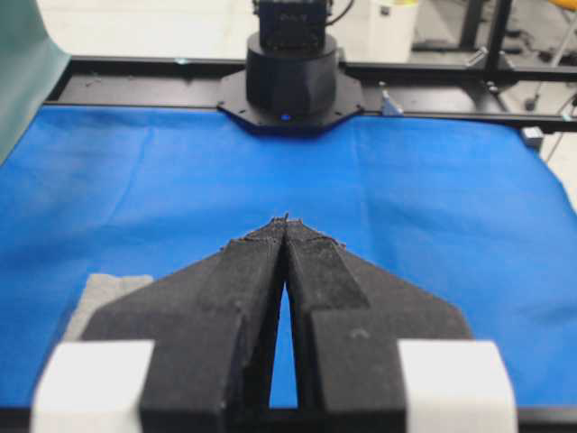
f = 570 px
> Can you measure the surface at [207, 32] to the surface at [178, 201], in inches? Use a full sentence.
distance from the surface at [207, 32] to the surface at [178, 201] is roughly 70.3 in
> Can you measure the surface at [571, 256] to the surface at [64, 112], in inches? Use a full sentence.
distance from the surface at [571, 256] to the surface at [64, 112] is roughly 24.7 in
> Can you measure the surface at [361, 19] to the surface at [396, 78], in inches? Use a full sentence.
distance from the surface at [361, 19] to the surface at [396, 78] is roughly 85.4 in
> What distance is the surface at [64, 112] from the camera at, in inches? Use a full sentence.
The camera is separated from the surface at [64, 112] by 29.9 in.
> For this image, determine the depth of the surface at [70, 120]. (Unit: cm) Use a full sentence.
The surface at [70, 120] lies at roughly 74.1 cm from the camera.
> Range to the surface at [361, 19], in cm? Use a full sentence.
The surface at [361, 19] lies at roughly 289.6 cm from the camera.
